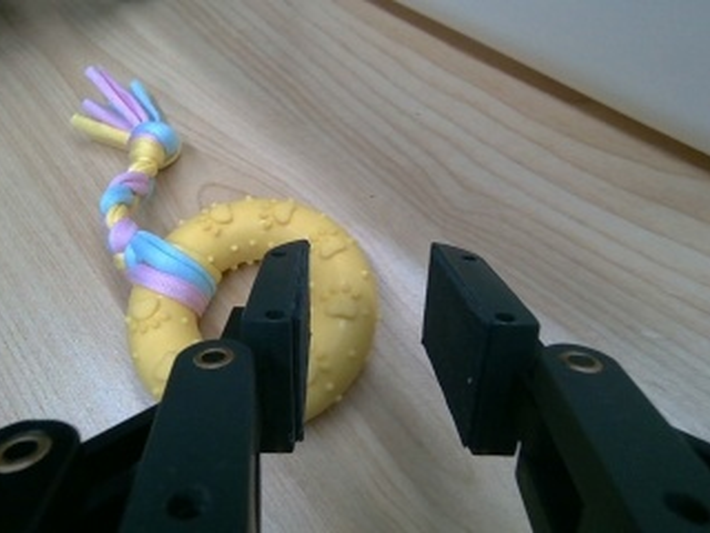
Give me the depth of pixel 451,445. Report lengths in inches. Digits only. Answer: 4.9
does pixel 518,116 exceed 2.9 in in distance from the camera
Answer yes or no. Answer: yes
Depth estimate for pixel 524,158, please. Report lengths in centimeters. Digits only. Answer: 16.5
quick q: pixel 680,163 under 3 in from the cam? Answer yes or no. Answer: no
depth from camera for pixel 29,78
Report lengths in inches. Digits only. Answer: 8.0
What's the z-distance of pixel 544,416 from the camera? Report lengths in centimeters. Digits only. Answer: 6.4
